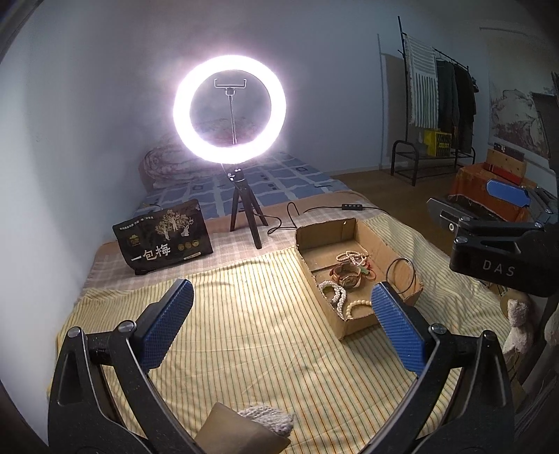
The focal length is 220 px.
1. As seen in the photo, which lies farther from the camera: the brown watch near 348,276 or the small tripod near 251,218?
The small tripod
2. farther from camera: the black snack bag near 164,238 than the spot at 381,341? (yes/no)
Yes
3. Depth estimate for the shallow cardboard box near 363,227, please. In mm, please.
481 mm
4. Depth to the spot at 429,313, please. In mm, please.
297 mm
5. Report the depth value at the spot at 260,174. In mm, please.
1182 mm
